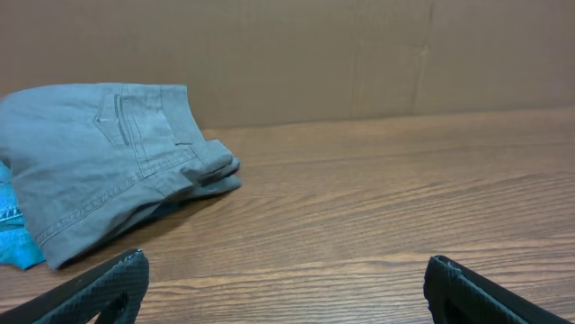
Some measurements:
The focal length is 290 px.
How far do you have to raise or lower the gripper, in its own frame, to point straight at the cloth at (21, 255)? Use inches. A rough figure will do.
Down 6 inches.
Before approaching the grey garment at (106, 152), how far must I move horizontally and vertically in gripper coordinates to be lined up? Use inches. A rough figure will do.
Left 8 inches; down 2 inches.
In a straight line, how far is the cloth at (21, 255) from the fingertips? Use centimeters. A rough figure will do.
35 centimeters.
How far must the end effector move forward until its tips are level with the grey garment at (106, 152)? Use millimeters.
218 millimeters.
